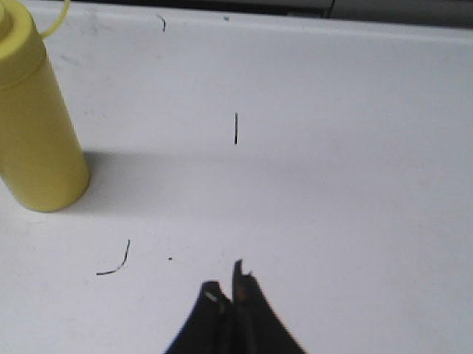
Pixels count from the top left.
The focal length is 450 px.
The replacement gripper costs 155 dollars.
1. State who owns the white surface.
Can't tell from the photo
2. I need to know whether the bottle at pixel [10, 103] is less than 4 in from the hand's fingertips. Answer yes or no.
no
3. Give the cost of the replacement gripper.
155 dollars
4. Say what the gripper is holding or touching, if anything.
Nothing that can be seen
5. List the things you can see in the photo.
A yellow squeeze bottle, a white surface with a few black marks, and the dark tips of a gripper.
